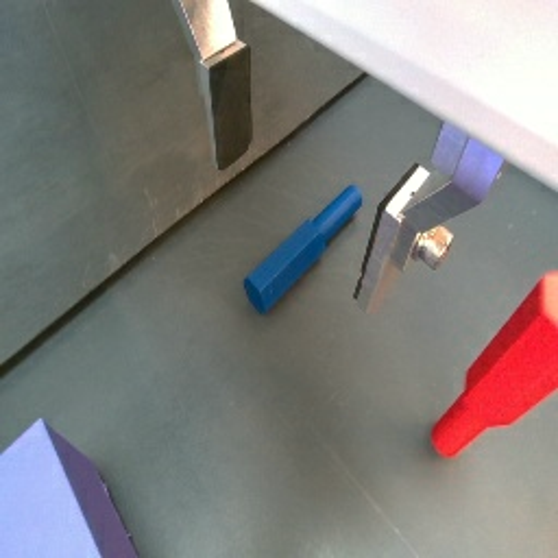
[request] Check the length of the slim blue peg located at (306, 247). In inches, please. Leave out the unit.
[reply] 3.9
